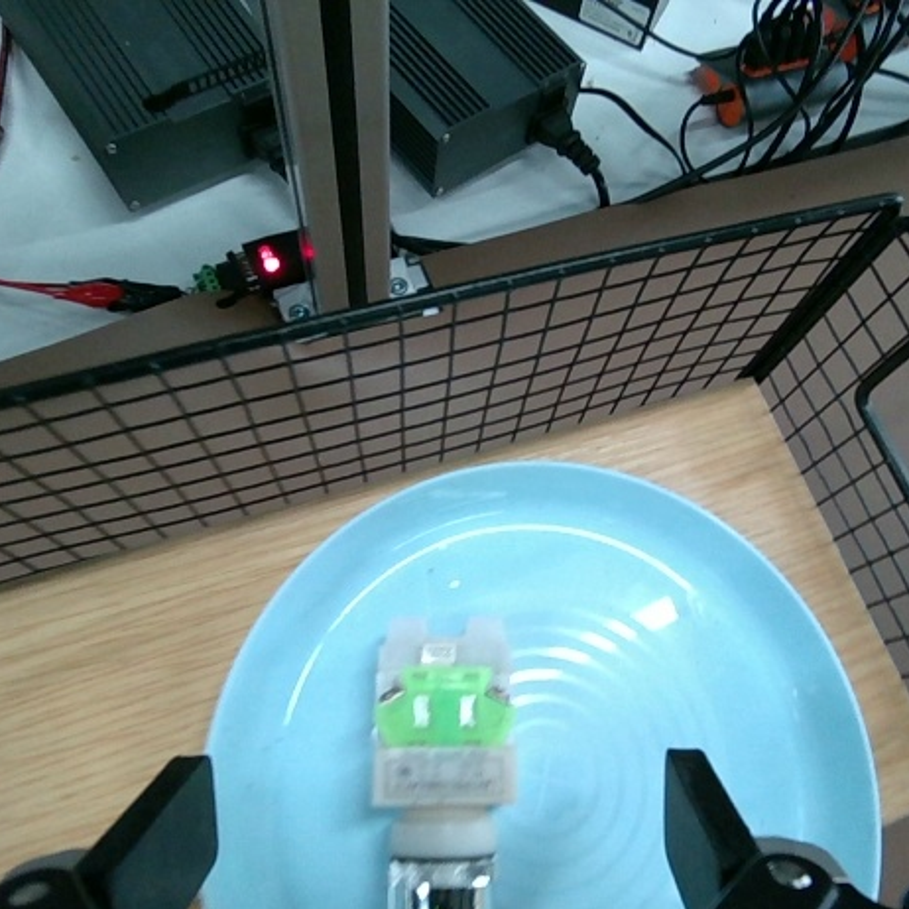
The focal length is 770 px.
### how much left or right till im lined up with the plate near column 703, row 669
Give it in cm. Roughly is fine.
right by 7

### how far is the hand from the button near column 441, row 730 at the finger tips
Give it in cm. Roughly is fine. Digits only.
4

### Robot, how far forward along the approach axis is the plate near column 703, row 669 from your fingertips, in cm? Roughly is fine. Digits only.
7

